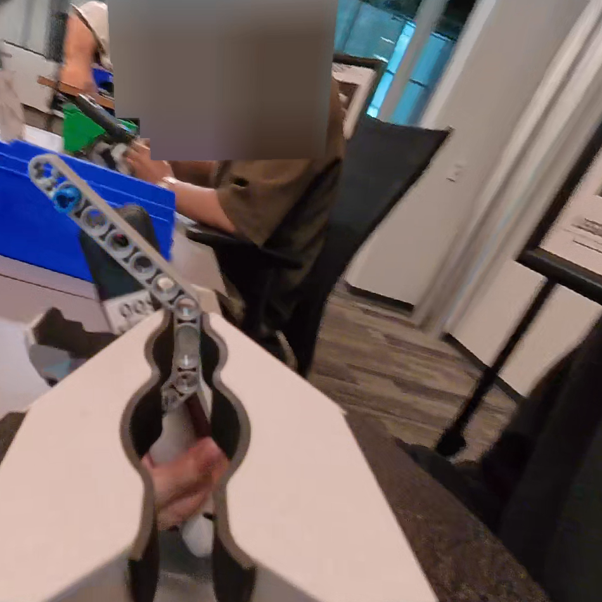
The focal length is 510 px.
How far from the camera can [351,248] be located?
3.845 ft

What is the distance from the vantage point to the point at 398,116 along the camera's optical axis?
5.413m

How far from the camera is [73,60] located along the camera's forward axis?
2.404m

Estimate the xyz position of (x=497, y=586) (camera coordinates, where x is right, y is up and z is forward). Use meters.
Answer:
(0.025, -0.038, 0.070)

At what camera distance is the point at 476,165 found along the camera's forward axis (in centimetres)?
422.0

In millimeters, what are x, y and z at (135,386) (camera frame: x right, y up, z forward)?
(-34, -17, 97)

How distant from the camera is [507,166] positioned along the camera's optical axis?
156.30 inches

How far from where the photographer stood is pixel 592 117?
144.91 inches

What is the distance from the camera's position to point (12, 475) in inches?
2.81

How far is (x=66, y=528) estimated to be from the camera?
0.211 ft

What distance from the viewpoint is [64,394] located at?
0.092 metres

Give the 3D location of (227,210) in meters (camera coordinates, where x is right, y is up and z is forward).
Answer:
(-0.150, 0.162, 0.973)
